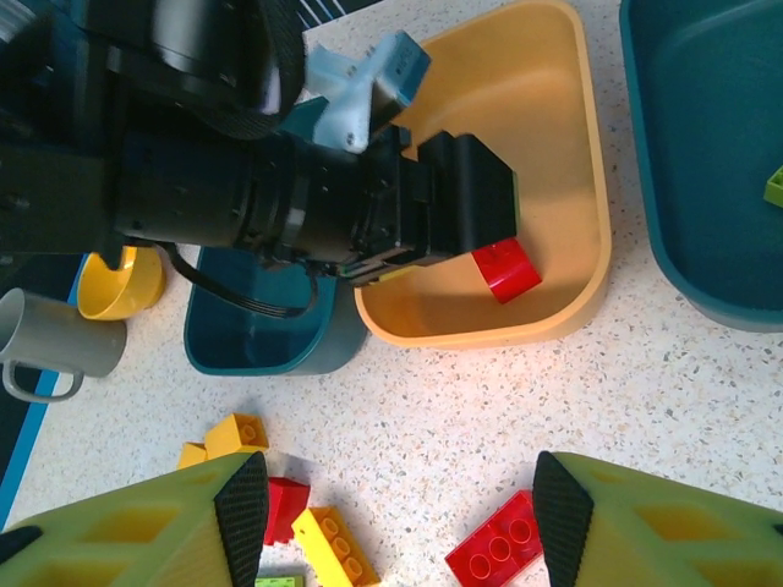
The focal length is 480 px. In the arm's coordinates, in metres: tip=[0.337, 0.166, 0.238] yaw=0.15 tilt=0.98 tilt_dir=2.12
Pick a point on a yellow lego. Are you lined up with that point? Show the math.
Yellow lego: at (329, 548)
Going straight down, the gripper lands at: (598, 493)
Offset right in the image ≈ -0.169 m
Offset up in the image ≈ -0.032 m
Image right, in the arm's axes = (cos(yaw), sin(yaw)) = (cos(0.15), sin(0.15)) = (0.989, 0.149)
Image up, in the arm's axes = (-sin(yaw), cos(yaw)) = (-0.149, 0.989)
Move = offset right × image right + offset up × image up = -0.169 × (0.989, 0.149) + (-0.032) × (-0.149, 0.989) = (-0.162, -0.057) m
Target = tip + move = (0.337, 0.166) + (-0.162, -0.057) = (0.175, 0.109) m
Length of the move = √((-0.162)² + (-0.057)²) = 0.172 m
Lined up (within 0.02 m)? 0.172 ≥ 0.02, so no
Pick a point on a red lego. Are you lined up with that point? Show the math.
Red lego: at (496, 557)
Going straight down, the gripper lands at: (598, 493)
Offset right in the image ≈ -0.057 m
Offset up in the image ≈ -0.033 m
Image right, in the arm's axes = (cos(yaw), sin(yaw)) = (cos(0.15), sin(0.15)) = (0.989, 0.149)
Image up, in the arm's axes = (-sin(yaw), cos(yaw)) = (-0.149, 0.989)
Move = offset right × image right + offset up × image up = -0.057 × (0.989, 0.149) + (-0.033) × (-0.149, 0.989) = (-0.051, -0.041) m
Target = tip + move = (0.337, 0.166) + (-0.051, -0.041) = (0.286, 0.125) m
Length of the move = √((-0.051)² + (-0.041)²) = 0.065 m
Lined up (within 0.02 m)? 0.065 ≥ 0.02, so no
